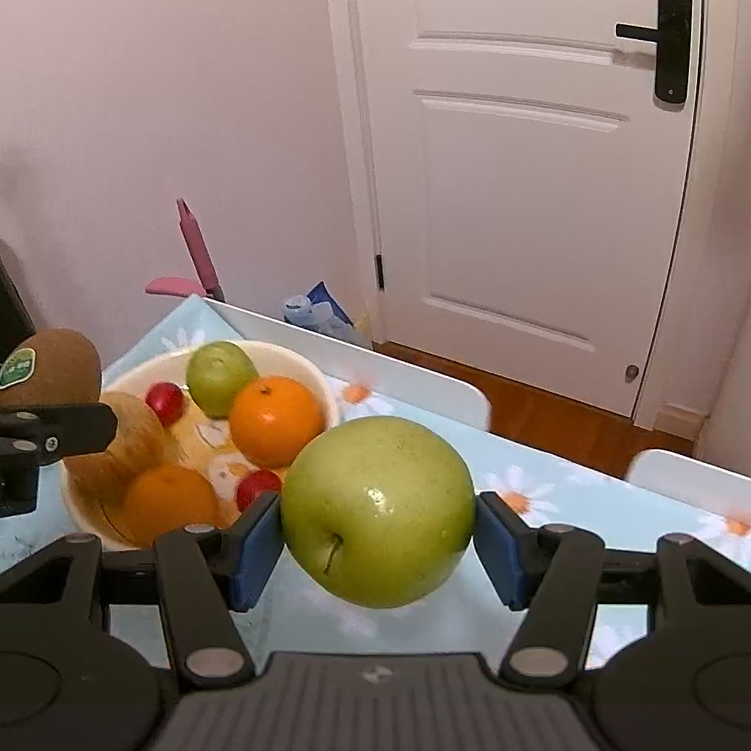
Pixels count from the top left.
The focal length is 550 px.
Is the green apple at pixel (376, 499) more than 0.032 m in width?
yes
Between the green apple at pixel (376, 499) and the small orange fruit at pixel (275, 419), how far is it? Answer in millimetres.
It comes to 233 mm.
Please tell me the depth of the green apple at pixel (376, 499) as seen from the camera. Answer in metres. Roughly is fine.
It's roughly 0.12 m from the lens.
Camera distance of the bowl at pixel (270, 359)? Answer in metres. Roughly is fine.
0.42 m or so.
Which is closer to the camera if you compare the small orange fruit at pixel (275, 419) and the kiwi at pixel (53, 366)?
Going with the kiwi.
